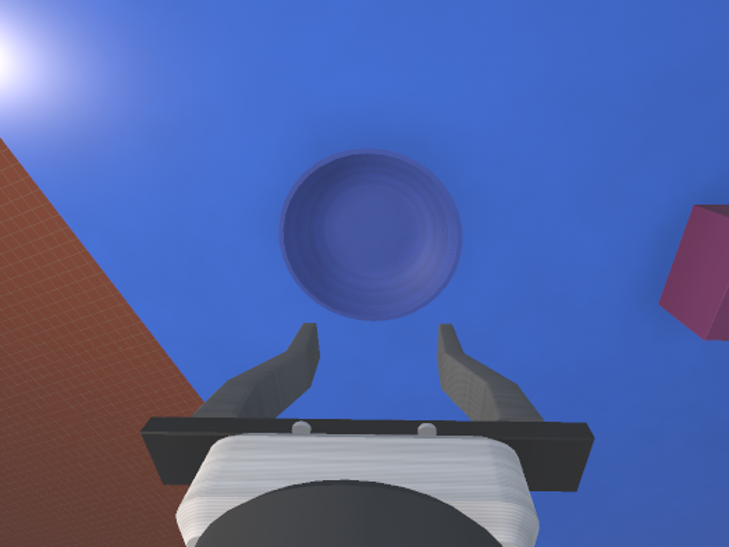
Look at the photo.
- the bowl seen at (370,234) depth from viewpoint (centimeters): 25.2
- the spot at pixel (505,358) depth (from camera) (centimeters): 29.2
- the spot at pixel (323,227) or the spot at pixel (626,515) farther away: spot at pixel (626,515)
- the spot at pixel (559,201) depth value (centimeters): 23.2
- range to the spot at pixel (109,74) (centimeters): 22.9
